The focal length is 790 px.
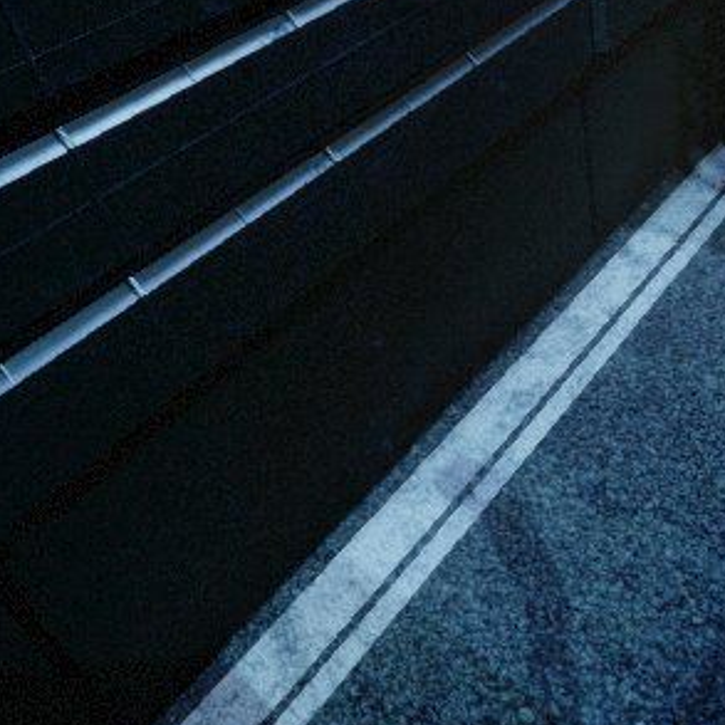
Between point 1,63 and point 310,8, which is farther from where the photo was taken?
point 310,8

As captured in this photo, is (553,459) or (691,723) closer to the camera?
(691,723)

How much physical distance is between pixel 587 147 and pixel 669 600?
4.14 m

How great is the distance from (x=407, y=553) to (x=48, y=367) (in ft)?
11.0

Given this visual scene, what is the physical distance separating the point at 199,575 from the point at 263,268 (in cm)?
224

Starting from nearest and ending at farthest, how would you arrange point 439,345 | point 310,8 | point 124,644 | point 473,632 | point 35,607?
point 310,8 → point 35,607 → point 124,644 → point 473,632 → point 439,345

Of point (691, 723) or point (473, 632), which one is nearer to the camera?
point (691, 723)

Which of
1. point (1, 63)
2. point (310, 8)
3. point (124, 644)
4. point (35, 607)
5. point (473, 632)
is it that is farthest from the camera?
point (473, 632)

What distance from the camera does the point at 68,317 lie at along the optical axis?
4166 mm

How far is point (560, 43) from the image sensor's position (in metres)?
6.19

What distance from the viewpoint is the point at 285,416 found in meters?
5.82

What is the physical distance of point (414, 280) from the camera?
248 inches

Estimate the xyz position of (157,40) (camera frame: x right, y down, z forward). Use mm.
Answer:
(-1031, -1618, 3755)

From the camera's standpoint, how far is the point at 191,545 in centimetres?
563

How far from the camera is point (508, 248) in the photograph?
7.12 metres

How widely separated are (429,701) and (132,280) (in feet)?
11.0

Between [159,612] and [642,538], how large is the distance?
3401 millimetres

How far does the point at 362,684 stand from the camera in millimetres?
5847

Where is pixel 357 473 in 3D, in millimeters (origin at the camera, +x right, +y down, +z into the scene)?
(-30, 823, 6681)

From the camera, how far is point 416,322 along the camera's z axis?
6526mm

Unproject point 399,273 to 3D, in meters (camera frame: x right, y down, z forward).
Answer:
(0.29, -0.73, 6.13)

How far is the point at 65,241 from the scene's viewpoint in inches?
152

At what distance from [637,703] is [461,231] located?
3.47 metres
